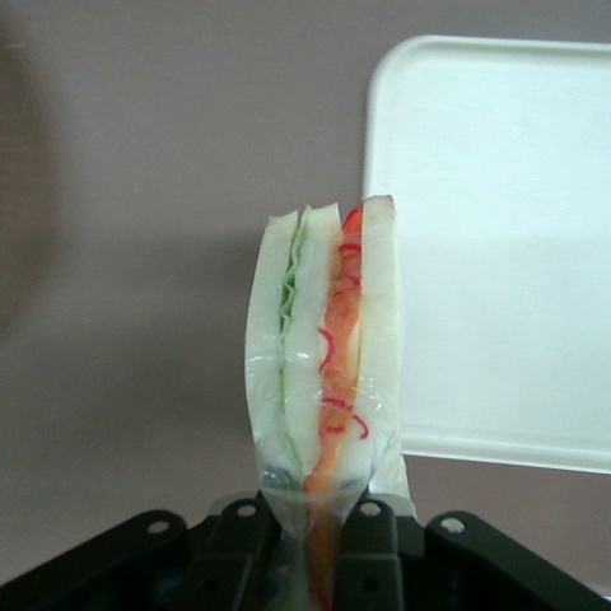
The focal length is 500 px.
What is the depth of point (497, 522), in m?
0.37
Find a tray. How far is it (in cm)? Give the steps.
Pixel: (587, 243)
Opposite edges: (563, 43), (563, 469)
Span in the image = 469 − 43 = 426 px
Actual span ≈ 27.9 cm
Distance = focal length × actual span ÷ span in the image = 500 × 27.9 ÷ 426 = 32.7 cm
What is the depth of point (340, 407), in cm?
13.1
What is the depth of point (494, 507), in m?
0.37
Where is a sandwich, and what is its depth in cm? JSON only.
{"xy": [323, 382], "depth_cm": 13.4}
